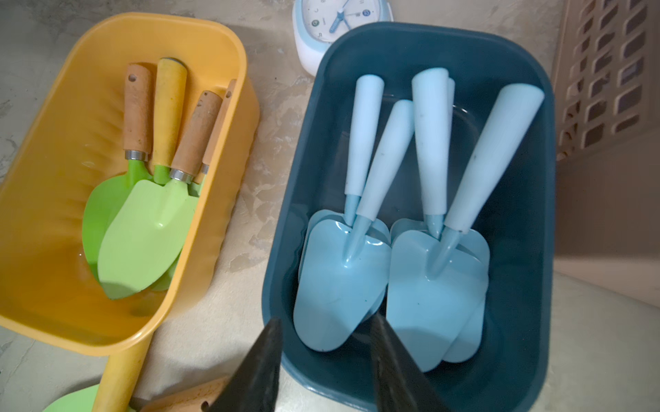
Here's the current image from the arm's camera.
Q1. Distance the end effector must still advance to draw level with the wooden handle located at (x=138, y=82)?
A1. 18.6 cm

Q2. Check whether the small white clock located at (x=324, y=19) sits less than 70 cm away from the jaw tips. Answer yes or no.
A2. yes

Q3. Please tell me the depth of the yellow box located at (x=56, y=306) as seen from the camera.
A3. 17.3 cm

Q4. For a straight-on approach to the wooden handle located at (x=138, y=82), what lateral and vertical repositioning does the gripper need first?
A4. 18.4 cm to the left, then 8.7 cm up

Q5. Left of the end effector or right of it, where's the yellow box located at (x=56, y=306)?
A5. left

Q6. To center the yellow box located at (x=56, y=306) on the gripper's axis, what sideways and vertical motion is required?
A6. 20.4 cm to the left, then 5.4 cm down

